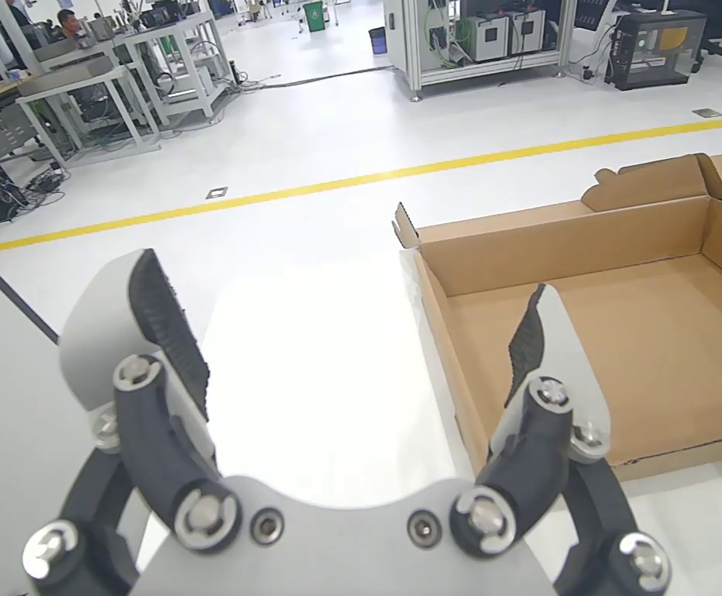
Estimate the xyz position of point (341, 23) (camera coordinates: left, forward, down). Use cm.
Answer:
(27.9, 500.5, -397.7)

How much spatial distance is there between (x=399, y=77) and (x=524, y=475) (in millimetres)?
3726

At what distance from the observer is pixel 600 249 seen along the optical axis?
1.280ft

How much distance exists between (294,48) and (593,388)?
18.300 ft

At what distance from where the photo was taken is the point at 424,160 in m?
2.086

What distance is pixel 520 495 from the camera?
0.219ft

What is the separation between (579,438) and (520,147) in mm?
2298

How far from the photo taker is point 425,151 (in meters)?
2.160

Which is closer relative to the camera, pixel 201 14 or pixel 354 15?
pixel 201 14

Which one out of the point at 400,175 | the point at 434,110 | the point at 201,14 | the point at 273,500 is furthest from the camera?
the point at 201,14

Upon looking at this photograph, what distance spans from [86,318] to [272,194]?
83.93 inches

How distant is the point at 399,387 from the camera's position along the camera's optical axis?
35.3 cm

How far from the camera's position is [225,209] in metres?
2.042

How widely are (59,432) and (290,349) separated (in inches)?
15.35

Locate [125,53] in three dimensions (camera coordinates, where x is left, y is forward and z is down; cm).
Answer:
(205.5, 290.8, -213.0)

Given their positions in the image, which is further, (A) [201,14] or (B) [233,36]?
(B) [233,36]

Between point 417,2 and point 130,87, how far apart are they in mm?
2448

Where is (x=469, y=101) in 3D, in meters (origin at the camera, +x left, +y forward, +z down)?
(-0.776, 2.557, -1.399)

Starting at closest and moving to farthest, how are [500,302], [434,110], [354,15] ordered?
[500,302], [434,110], [354,15]

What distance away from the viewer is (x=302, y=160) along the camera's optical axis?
233.4 centimetres

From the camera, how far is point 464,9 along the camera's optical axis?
2.663 meters

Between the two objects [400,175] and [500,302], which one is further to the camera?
[400,175]

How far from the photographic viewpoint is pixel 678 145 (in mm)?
1828
